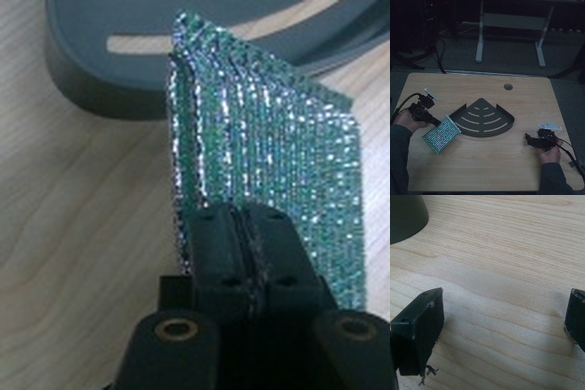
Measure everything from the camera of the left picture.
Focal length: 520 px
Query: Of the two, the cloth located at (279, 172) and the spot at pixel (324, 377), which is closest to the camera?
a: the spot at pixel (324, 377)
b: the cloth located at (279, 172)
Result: a
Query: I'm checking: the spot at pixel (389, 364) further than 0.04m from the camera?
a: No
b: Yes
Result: b
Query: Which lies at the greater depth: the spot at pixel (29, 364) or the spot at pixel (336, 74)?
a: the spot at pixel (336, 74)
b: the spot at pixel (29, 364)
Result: a
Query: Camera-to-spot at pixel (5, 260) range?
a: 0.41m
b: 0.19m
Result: b
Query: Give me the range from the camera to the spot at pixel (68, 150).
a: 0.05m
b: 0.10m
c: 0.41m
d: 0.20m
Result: d
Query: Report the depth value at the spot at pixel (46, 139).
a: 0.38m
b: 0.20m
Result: b
